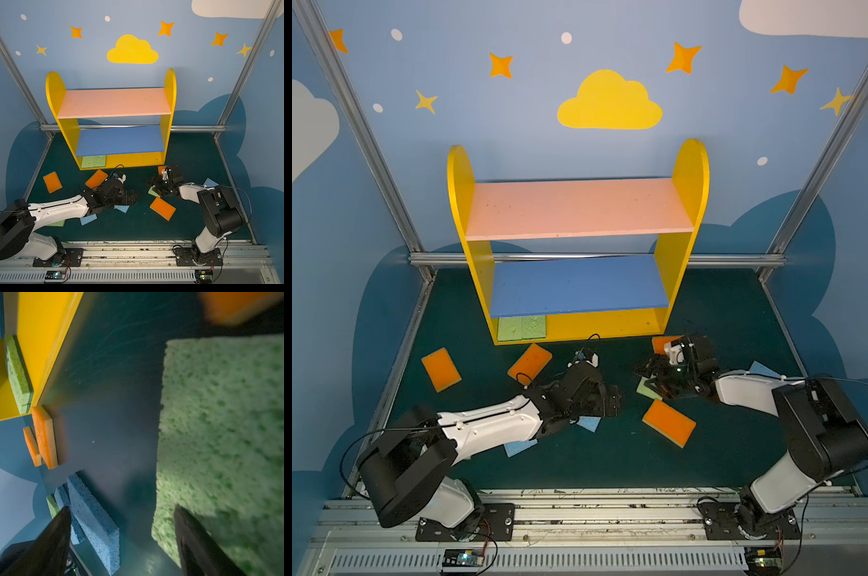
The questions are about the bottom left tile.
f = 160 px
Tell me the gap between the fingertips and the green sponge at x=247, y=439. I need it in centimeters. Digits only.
7.5
